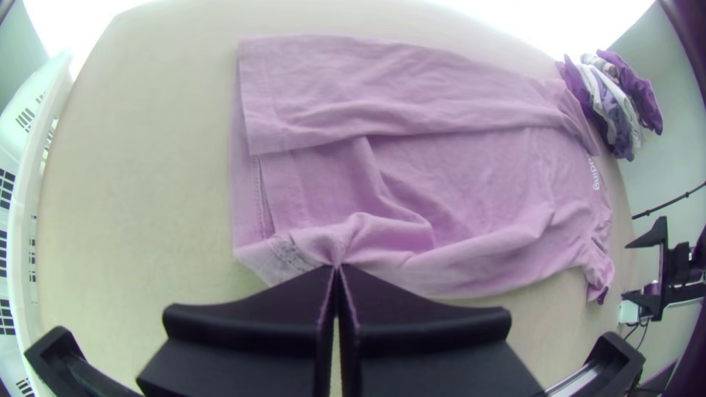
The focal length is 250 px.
Distance of the spot at [307, 62] from the lens?
=> 210 mm.
Is the gap between the camera and the spot at [156, 208] smaller than 100 mm? Answer yes or no.
=> No.
I want to know how far the spot at [314, 131] is from the camera.
=> 180 mm.
What is the depth value of the spot at [295, 228]?
=> 165 mm.
Need to know the nearer one: the spot at [443, 254] or the spot at [332, 154].
=> The spot at [443, 254].
How far back from the lens is the spot at [426, 180]?
=> 195 mm.
how far apart the spot at [314, 131] and the spot at [307, 62]
=> 85 mm.
